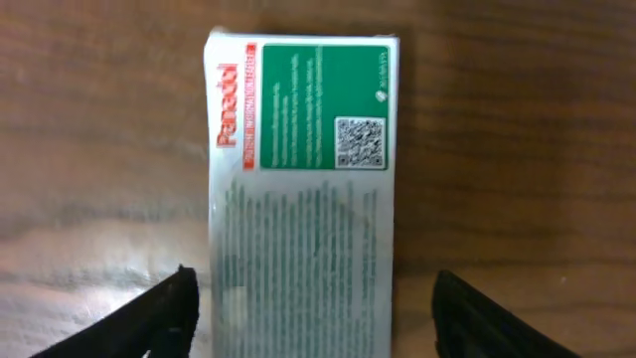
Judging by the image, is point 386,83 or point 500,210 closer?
point 386,83

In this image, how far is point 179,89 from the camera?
10.9 centimetres

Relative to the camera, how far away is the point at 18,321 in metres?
0.11

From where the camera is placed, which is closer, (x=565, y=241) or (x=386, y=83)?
(x=386, y=83)

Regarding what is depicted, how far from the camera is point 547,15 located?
0.11 m

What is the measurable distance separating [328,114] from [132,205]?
73 mm

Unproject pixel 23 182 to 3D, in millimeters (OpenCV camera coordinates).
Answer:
(-98, 2, 107)

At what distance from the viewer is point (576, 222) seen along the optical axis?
4.58 inches

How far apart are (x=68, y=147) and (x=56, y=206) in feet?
0.07

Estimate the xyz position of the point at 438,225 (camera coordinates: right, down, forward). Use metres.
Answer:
(0.044, 0.017, 0.114)

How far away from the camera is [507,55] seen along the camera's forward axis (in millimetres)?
113

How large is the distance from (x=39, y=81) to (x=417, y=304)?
0.15m

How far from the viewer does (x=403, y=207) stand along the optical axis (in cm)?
11.3

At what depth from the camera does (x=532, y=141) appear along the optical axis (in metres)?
0.12

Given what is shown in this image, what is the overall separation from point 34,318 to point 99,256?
0.03 metres

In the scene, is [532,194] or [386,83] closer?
[386,83]

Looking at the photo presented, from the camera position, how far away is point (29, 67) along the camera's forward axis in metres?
0.11
